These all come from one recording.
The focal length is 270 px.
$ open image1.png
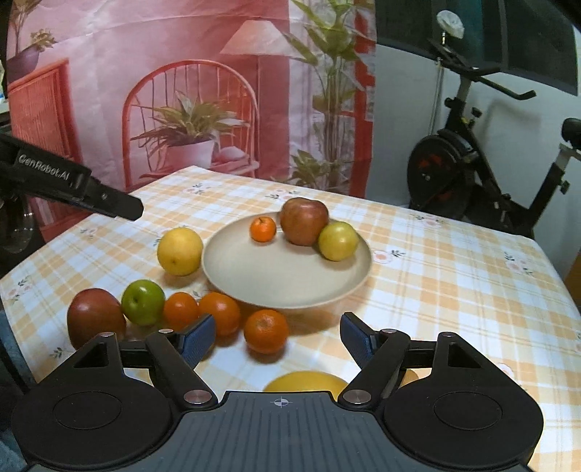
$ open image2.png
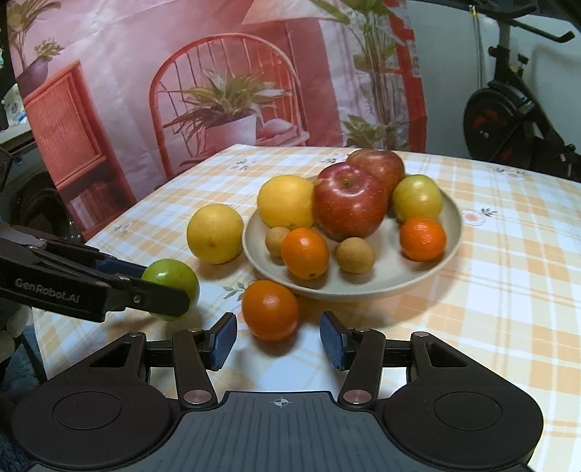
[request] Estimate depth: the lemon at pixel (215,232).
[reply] It's about 22.7 cm away.
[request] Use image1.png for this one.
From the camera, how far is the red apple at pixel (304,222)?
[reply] It's 32.8 cm away.
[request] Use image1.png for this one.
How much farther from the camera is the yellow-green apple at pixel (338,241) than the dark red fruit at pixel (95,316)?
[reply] Approximately 11.5 cm.
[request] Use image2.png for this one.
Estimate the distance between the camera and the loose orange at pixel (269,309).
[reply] 15.9 cm.
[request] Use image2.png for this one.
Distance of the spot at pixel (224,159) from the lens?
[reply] That's 56.0 cm.
